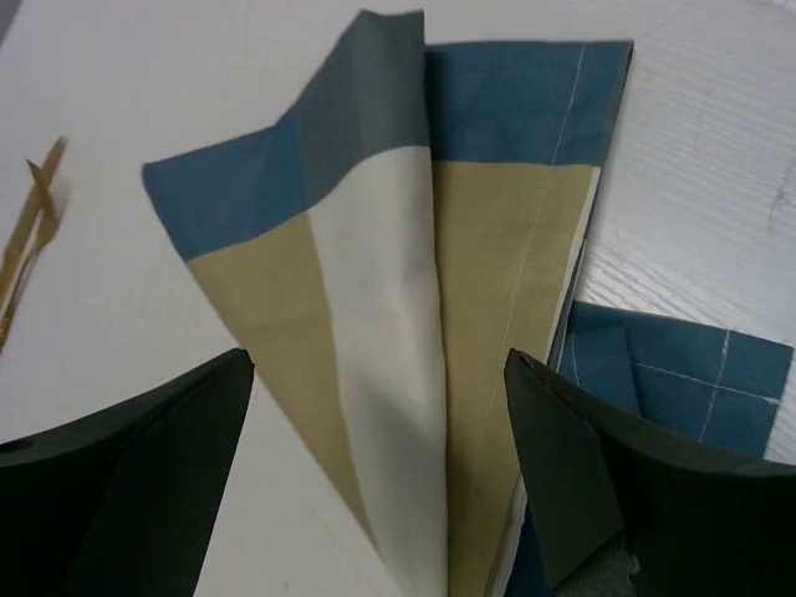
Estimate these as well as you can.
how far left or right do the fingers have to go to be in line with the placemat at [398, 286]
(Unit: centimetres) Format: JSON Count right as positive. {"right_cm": 0.6}
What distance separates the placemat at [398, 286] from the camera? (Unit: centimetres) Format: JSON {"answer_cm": 21.4}
